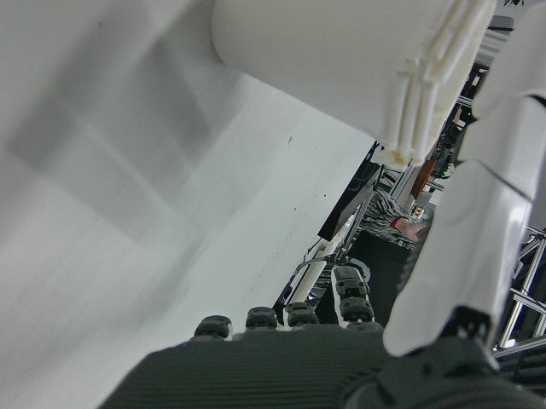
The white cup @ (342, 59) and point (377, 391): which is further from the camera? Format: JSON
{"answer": "white cup @ (342, 59)"}
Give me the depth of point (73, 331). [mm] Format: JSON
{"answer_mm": 210}
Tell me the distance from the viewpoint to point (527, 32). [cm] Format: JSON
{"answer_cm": 9.1}
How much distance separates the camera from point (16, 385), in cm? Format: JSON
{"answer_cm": 19.1}
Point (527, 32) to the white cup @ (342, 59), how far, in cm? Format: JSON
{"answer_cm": 7.5}
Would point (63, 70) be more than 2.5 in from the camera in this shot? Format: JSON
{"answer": true}
